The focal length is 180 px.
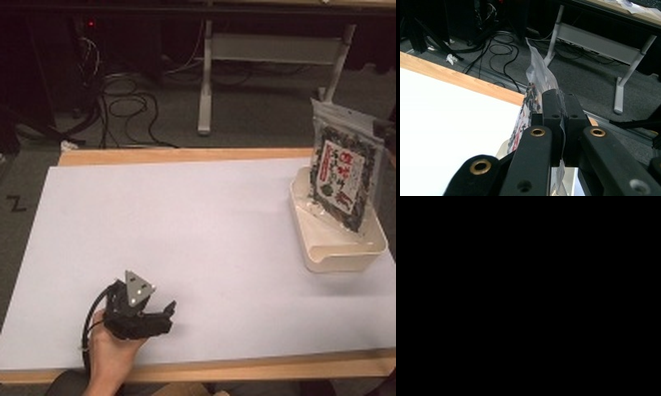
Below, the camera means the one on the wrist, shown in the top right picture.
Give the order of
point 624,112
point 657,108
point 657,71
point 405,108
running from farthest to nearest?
point 657,71, point 624,112, point 657,108, point 405,108

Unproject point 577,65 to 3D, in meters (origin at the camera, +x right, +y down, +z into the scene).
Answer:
(0.468, -0.328, 1.737)

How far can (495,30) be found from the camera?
1.873 meters

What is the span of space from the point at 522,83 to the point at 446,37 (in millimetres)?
749

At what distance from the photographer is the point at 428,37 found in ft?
4.999

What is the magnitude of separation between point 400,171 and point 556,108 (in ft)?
1.255

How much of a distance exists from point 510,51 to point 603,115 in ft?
3.387

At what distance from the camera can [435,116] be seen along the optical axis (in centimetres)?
43.0

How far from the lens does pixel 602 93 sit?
4.949 ft

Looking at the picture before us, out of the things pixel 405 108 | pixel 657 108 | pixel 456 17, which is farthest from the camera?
pixel 456 17

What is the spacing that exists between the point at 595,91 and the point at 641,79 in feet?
1.993

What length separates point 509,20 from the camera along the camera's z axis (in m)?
1.811

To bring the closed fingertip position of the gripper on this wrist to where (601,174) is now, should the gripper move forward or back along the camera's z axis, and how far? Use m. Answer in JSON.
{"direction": "back", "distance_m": 0.055}

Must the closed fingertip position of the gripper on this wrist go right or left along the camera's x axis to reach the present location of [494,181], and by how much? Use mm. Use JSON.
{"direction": "left", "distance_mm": 27}

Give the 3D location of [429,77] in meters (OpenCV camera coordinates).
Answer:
(-0.280, -0.056, 0.511)

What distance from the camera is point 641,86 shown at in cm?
165.8

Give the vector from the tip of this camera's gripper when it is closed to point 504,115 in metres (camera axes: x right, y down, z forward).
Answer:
(-0.082, 0.038, 0.345)

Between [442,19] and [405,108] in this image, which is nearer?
[405,108]

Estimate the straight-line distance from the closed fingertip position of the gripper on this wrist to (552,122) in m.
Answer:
0.032

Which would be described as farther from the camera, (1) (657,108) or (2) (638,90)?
(2) (638,90)

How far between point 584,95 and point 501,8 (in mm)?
1190

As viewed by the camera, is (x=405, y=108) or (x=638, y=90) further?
(x=638, y=90)

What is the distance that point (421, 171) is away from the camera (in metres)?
0.347

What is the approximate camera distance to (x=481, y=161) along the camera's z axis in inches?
2.41

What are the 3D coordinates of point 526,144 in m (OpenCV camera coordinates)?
(-0.002, 0.017, 0.067)

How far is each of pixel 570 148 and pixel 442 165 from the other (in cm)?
35.3

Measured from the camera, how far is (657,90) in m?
1.647
